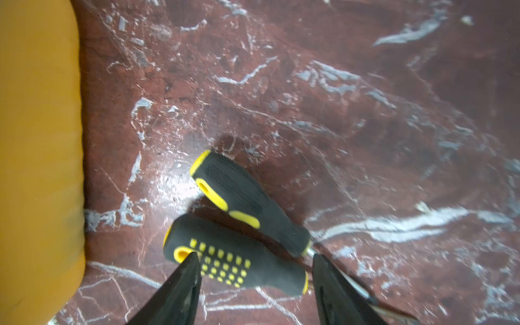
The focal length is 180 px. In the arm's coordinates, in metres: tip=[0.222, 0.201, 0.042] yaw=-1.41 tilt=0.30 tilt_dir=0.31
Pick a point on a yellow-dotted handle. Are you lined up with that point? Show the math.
Yellow-dotted handle: pixel (234, 265)
Going straight down, the gripper lands at: (258, 238)
Gap right in the picture ~ -0.014 m
Gap up in the picture ~ -0.010 m
Picture right, in the arm's axes = (cos(yaw), sin(yaw)) = (cos(-1.41), sin(-1.41)) = (0.160, -0.987)
Picture up, in the arm's axes = (-sin(yaw), cos(yaw)) = (0.987, 0.160)
Move = gap right * picture right + gap up * picture up = -0.014 * (0.160, -0.987) + (-0.010) * (0.987, 0.160) = (-0.012, 0.012) m
New position = tip + move = (0.222, 0.201) + (-0.012, 0.012) = (0.210, 0.213) m
Length of the move = sqrt((-0.012)**2 + 0.012**2) = 0.017 m
Lined up (within 0.02 m)? 0.017 < 0.02, so yes
